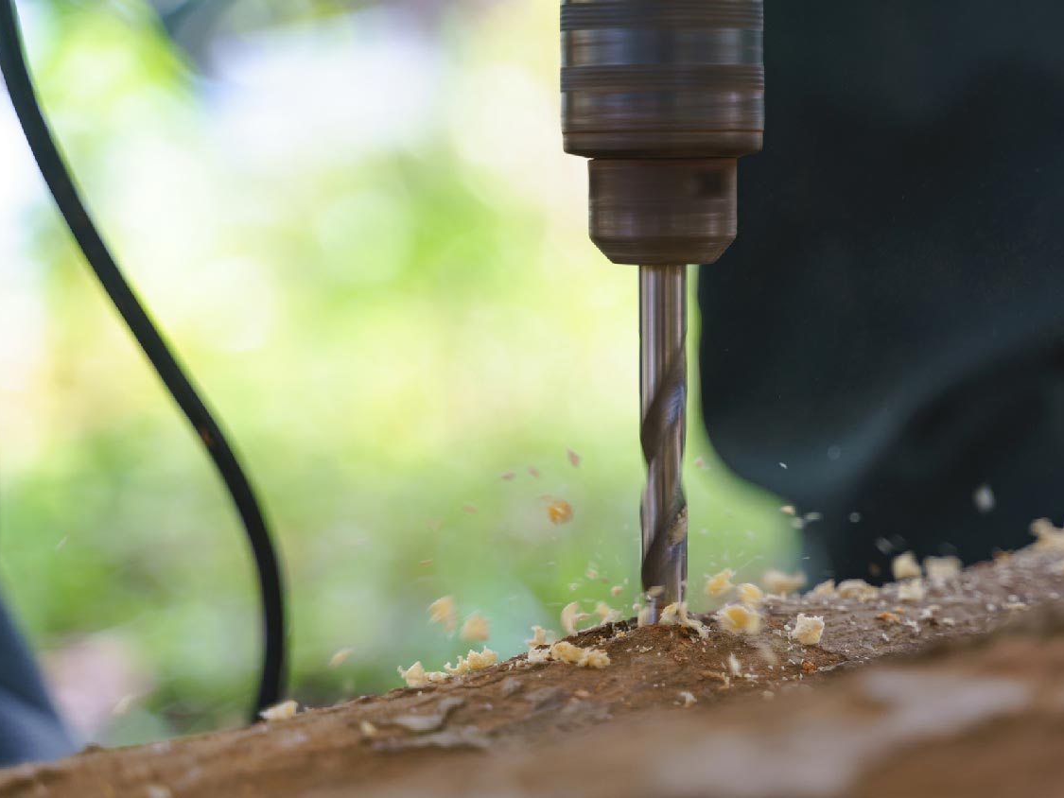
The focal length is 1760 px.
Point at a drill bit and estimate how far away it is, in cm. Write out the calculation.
Position in the image: (662, 432)
Edges: (656, 616), (662, 268)
Span in pixels = sqrt((662 - 656)^2 + (616 - 268)^2) = 348 px
Actual span ≈ 8.0 cm
Distance from the camera = focal length * actual span / span in pixels = 1760 * 8.0 / 348 = 40.5 cm
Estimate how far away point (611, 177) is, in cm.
38.3
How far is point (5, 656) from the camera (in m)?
0.525
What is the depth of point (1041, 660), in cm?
30.7
